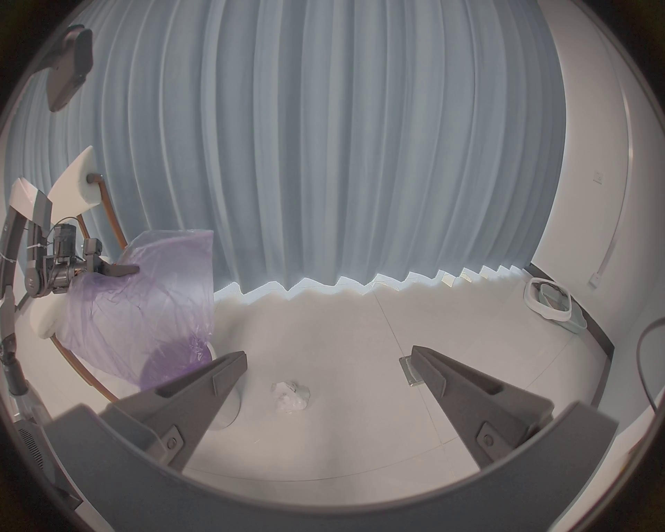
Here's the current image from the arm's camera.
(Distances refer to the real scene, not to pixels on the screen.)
measured distance point <233, 228> to point <225, 247>	16.8 cm
depth to point <359, 389>	50.9 cm
distance camera to point <254, 282>	85.3 cm
